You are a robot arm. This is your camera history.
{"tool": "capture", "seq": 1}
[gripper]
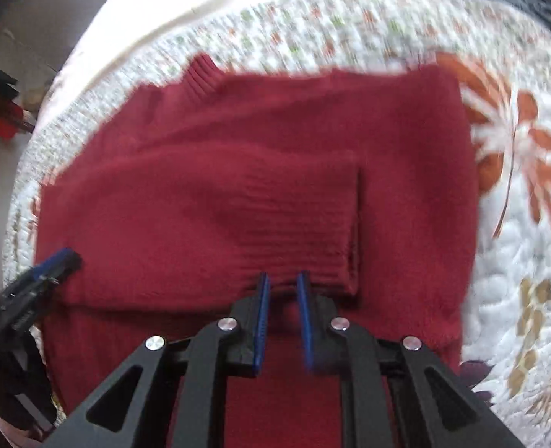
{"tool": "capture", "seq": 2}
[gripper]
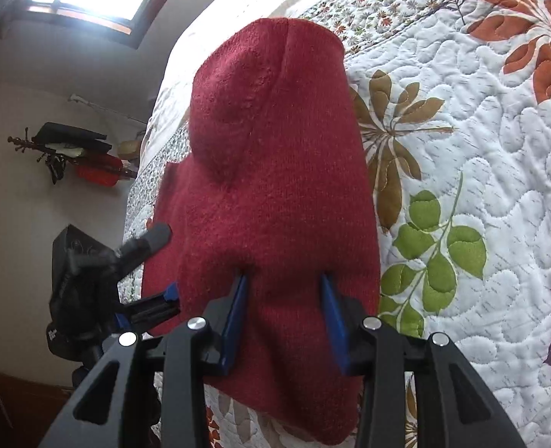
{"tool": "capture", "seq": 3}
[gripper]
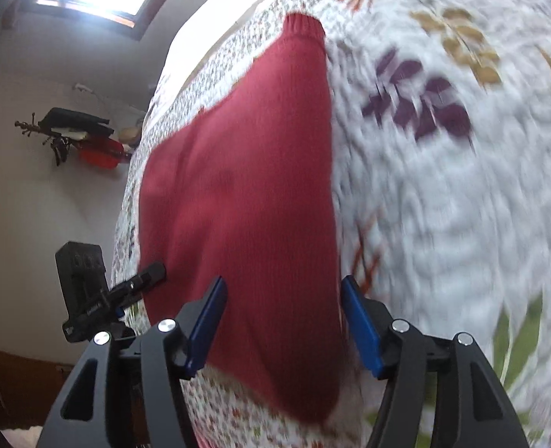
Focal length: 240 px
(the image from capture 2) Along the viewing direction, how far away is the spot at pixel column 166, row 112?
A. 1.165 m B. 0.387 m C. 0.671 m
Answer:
C
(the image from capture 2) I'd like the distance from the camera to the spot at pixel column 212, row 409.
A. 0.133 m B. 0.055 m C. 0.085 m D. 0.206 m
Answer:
D
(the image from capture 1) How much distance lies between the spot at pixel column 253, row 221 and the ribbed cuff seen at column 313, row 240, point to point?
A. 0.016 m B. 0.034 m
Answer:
B
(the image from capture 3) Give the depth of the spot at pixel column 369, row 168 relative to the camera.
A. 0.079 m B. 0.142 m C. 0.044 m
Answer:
B
